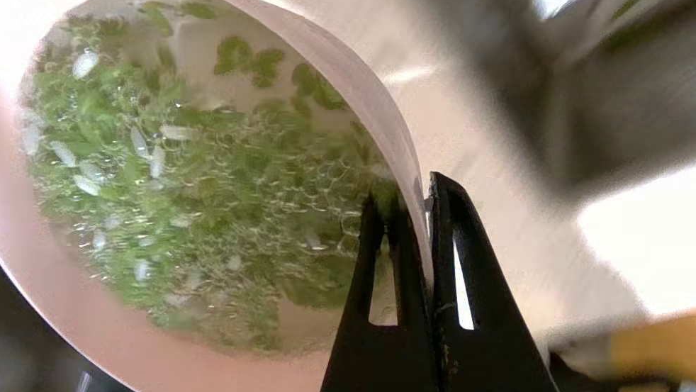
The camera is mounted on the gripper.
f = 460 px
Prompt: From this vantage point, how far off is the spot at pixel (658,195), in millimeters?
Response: 250 millimeters

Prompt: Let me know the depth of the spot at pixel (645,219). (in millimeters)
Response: 259 millimeters

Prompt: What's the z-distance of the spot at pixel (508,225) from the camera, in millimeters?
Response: 295 millimeters

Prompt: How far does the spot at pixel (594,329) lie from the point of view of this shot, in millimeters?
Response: 313 millimeters

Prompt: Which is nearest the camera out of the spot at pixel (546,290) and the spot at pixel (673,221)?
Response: the spot at pixel (673,221)

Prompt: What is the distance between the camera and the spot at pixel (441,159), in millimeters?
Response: 289 millimeters

